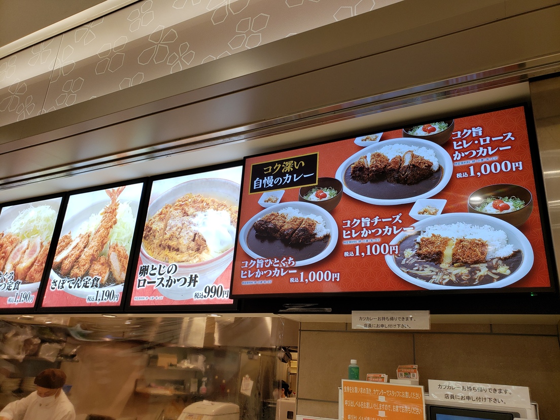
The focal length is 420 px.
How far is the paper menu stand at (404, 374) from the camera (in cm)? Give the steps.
Edges: (389, 380), (418, 380)
True size ≈ 11.2 cm
Size in the image = 418 - 389 = 29 px
Distance from the camera = focal length * true size / size in the image = 420 * 11.2 / 29 = 162.2 cm
